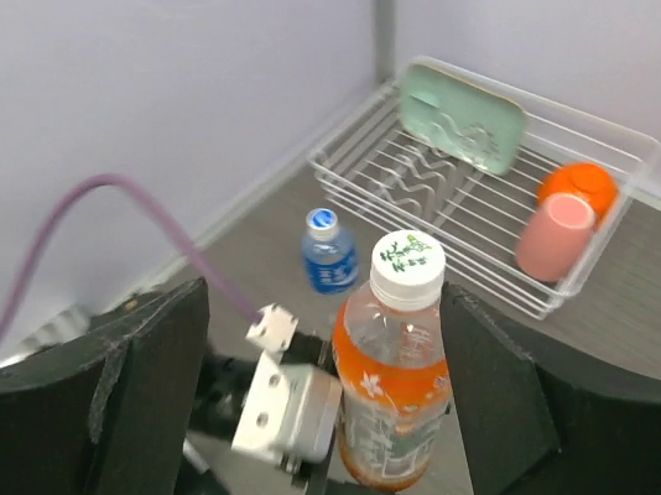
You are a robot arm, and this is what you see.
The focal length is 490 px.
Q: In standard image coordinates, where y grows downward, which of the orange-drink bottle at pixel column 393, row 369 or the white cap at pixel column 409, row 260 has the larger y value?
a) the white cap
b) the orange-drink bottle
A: b) the orange-drink bottle
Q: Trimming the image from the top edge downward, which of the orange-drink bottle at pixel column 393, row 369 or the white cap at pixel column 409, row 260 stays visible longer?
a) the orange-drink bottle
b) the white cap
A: a) the orange-drink bottle
